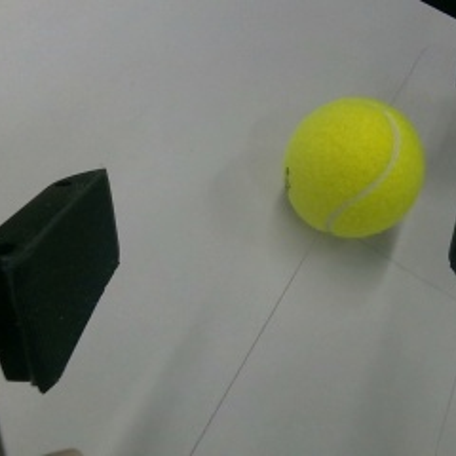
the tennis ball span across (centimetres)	6
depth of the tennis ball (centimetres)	17
